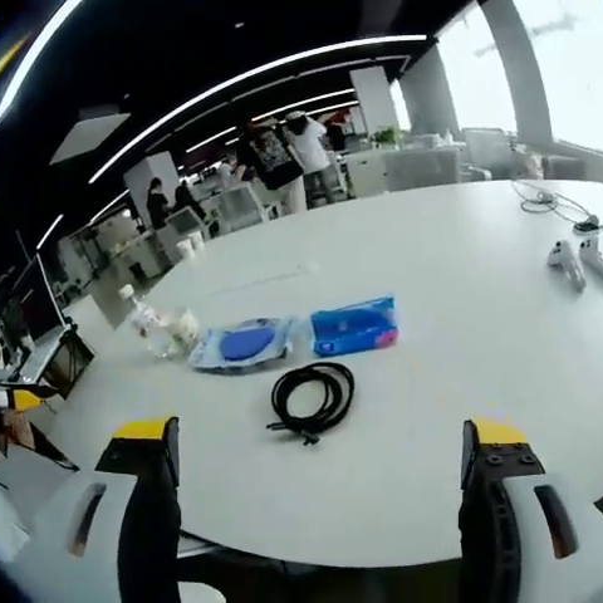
Would a leftward swipe starting at the blue tissue pack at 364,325, as seen by the camera, head toward the bottle at 152,325?
Options: yes | no
yes

If the blue tissue pack were in the middle of the frame, which direction, left or right, would the camera turn to put the bottle at 152,325 there instead?
Options: right | left
left

